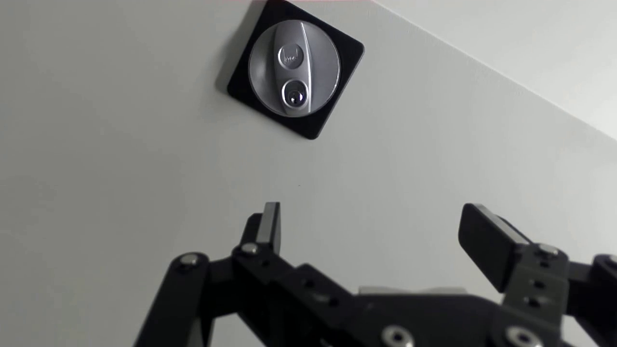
Edge to edge, how wide is the lock at [294, 60]?
Something like 8.1 centimetres.
Work out how far the square black plate is from the camera's viewpoint.
I'd say 30.0 centimetres.
